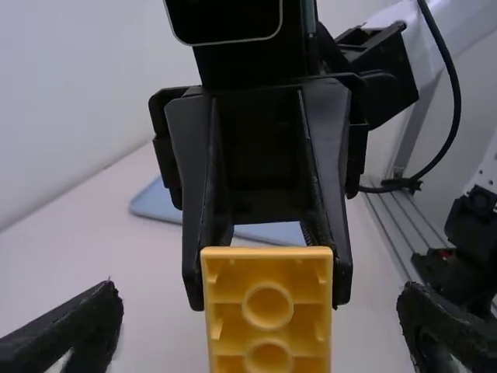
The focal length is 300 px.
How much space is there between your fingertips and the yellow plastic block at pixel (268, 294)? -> 2.4 centimetres
